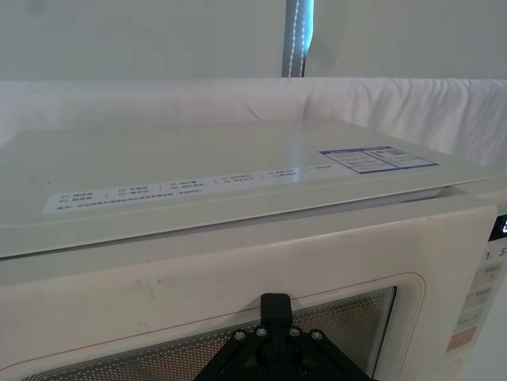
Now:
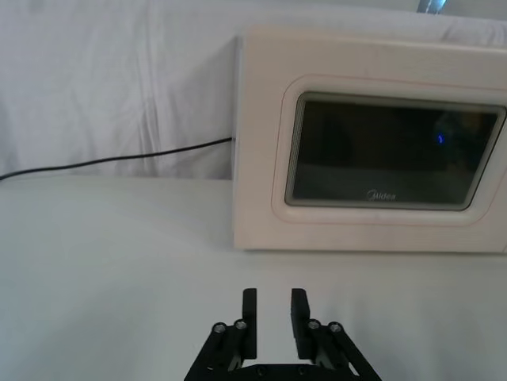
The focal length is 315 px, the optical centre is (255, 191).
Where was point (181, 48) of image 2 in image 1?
out of view
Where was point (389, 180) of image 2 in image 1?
out of view
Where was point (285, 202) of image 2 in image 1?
out of view
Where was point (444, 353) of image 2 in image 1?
out of view
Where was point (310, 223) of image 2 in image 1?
out of view
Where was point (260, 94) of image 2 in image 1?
out of view
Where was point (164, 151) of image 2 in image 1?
out of view
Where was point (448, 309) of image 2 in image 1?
out of view
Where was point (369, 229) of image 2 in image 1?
out of view
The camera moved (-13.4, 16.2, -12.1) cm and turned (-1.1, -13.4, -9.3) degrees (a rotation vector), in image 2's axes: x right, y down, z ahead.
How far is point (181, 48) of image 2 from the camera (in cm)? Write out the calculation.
Same point in image 1: out of view, so can't triangulate
Depth ≈ 53.3 cm
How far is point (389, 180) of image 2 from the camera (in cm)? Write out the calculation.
Same point in image 1: out of view, so can't triangulate
Depth ≈ 35.6 cm
